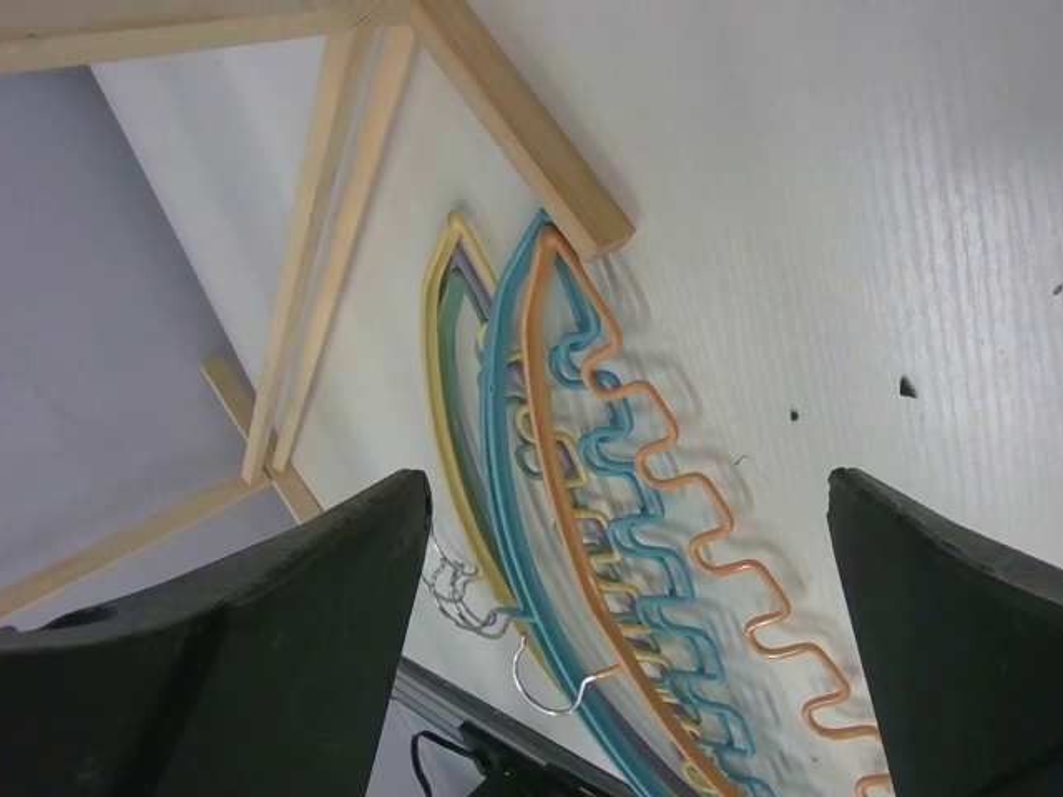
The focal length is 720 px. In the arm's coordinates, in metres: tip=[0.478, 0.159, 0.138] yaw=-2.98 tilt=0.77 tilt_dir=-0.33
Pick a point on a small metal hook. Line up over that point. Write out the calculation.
Small metal hook: at (603, 673)
Spot straight below the gripper: (882, 295)
Error right in the image: about -0.104 m
Error up in the image: about -0.247 m
Image right, in the arm's axes = (cos(yaw), sin(yaw)) = (cos(-2.98), sin(-2.98)) = (-0.987, -0.161)
Image up, in the arm's axes = (-sin(yaw), cos(yaw)) = (0.161, -0.987)
Move = error right * image right + error up * image up = -0.104 * (-0.987, -0.161) + (-0.247) * (0.161, -0.987) = (0.063, 0.261) m
Goal = tip + move = (0.478, 0.159) + (0.063, 0.261) = (0.541, 0.420) m
Length of the move = sqrt(0.063^2 + 0.261^2) = 0.268 m
Lined up before the move (within 0.02 m)? 0.268 >= 0.02, so no
